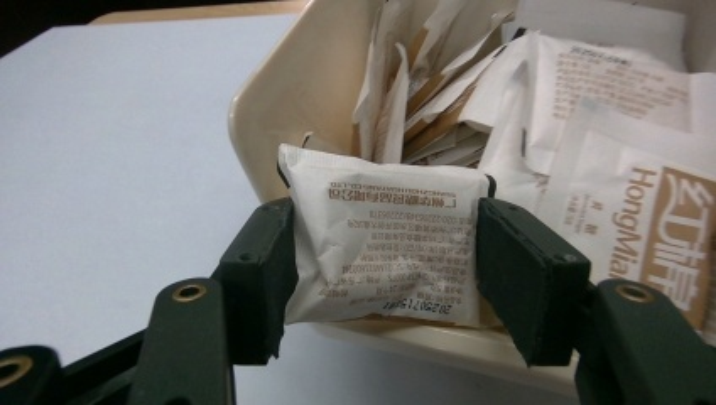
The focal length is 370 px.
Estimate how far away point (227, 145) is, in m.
0.27
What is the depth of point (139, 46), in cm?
43.3
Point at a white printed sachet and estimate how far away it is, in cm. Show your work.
Pixel: (385, 215)
Edges: (381, 314), (384, 166)
Size in pixels = √((384 − 381)² + (314 − 166)²) = 148 px
True size ≈ 3.6 cm
Depth = focal length × true size ÷ size in pixels = 370 × 3.6 ÷ 148 = 9.0 cm
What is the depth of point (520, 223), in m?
0.08
